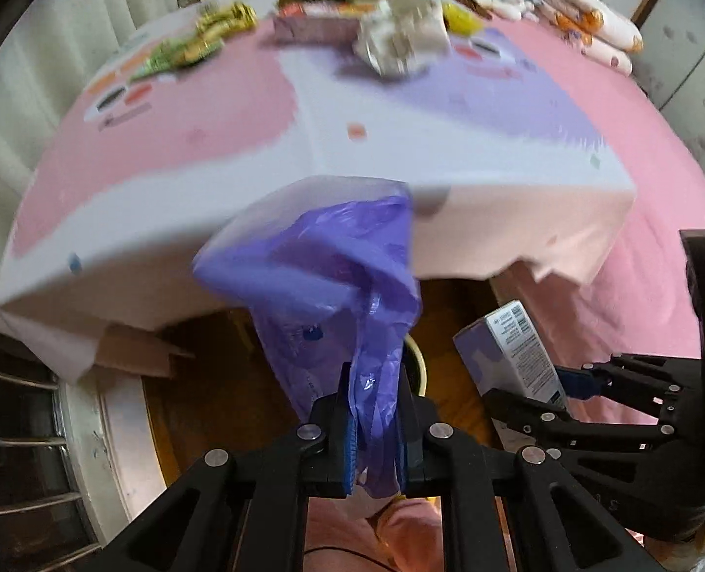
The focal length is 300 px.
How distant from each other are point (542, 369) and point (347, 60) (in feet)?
0.917

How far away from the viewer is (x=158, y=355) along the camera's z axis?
0.549 metres

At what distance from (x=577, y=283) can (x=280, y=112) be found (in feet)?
1.339

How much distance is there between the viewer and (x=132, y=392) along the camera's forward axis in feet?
1.725

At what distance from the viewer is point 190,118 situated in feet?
0.585

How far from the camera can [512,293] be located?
1.697 ft

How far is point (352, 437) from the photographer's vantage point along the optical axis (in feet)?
0.253

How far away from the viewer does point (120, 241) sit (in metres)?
0.141

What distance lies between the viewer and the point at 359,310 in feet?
0.290

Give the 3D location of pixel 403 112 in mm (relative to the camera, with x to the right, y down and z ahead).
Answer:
(34, -122, 184)

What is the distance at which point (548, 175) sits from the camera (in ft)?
0.574

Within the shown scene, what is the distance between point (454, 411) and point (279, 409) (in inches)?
17.32

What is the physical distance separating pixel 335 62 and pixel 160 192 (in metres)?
0.177

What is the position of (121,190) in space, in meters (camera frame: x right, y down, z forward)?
(-0.158, -0.067, 0.154)

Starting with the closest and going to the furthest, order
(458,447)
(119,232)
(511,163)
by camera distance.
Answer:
1. (458,447)
2. (119,232)
3. (511,163)

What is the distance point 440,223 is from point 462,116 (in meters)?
0.087

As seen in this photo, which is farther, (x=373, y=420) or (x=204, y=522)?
(x=373, y=420)

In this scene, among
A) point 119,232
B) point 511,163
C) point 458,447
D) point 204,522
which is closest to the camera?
point 204,522

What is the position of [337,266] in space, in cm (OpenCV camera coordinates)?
(-0.4, -0.6, 9.1)

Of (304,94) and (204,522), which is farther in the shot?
(304,94)

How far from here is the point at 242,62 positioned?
0.688ft

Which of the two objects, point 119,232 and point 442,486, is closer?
point 442,486

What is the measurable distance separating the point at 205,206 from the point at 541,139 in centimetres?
24.9
